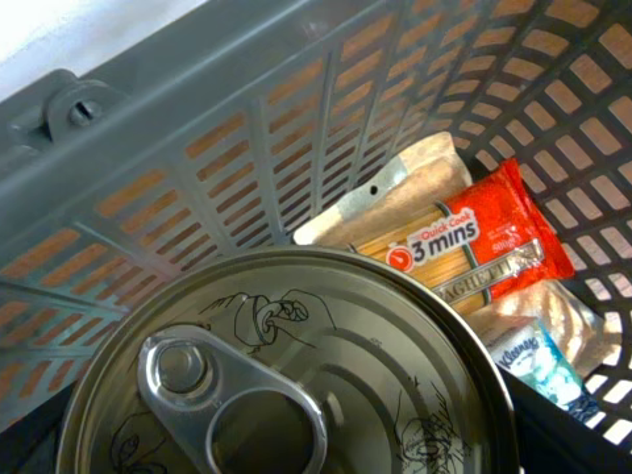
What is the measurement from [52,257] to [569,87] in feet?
0.949

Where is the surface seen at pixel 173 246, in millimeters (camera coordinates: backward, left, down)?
(-209, 71, 5)

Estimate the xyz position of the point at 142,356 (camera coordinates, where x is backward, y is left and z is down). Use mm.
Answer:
(-71, 29, 20)

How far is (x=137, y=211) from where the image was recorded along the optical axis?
158mm

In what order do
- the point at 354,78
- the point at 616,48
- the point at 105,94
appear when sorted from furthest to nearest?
the point at 616,48 → the point at 354,78 → the point at 105,94

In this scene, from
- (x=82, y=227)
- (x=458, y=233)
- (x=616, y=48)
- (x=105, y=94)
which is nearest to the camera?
(x=105, y=94)

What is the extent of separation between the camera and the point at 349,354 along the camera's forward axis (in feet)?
0.244

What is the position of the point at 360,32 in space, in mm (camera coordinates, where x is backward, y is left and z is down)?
(-157, -16, -75)

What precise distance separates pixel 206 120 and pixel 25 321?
0.115 metres

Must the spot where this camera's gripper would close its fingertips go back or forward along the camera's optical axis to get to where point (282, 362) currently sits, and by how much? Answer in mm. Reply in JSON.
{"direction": "back", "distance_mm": 22}

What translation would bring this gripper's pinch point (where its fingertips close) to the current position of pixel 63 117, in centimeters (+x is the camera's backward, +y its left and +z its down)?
(-1.1, 6.0, -6.4)

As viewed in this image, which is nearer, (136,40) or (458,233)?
(136,40)

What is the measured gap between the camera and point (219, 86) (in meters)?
0.130

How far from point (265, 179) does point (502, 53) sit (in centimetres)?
17.0

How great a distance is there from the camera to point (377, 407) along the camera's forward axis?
0.072 metres

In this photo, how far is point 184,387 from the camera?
71 millimetres

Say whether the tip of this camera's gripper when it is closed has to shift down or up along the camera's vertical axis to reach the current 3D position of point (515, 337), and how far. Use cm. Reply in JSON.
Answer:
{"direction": "down", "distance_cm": 3.5}

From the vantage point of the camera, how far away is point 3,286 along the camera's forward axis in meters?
0.140

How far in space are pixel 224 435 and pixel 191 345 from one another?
0.051 ft

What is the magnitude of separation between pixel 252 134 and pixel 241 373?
116 millimetres

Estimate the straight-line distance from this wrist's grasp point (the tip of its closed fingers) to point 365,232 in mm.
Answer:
246

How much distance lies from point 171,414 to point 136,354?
0.012 m

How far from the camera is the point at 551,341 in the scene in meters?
0.294

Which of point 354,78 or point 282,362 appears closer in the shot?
point 282,362

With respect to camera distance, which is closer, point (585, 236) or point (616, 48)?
point (616, 48)

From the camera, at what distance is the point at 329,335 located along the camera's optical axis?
0.247 feet

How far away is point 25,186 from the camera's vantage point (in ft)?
0.359
